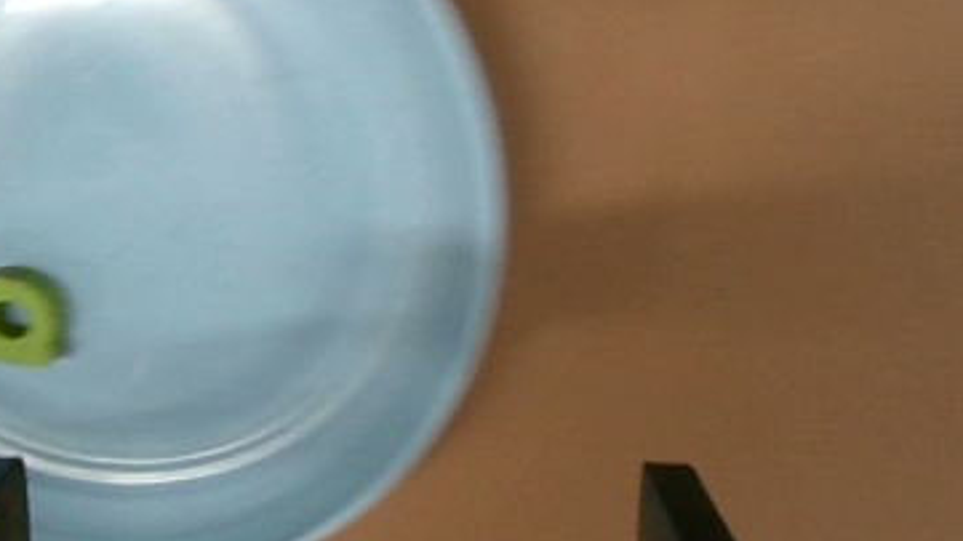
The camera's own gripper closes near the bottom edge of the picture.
[request] Say how far the tool tip is from the small green letter at (6,318). (in m)
[reply] about 0.134 meters
[request] Guess how far the blue plate at (73,11) is from the lens. (in m)
[reply] about 0.246 meters
[request] Gripper-frame vertical error to the blue plate at (73,11) (m)?
[reply] up by 0.083 meters
[request] Left or right: where is the blue plate at (73,11) relative to the jaws?
[reply] left
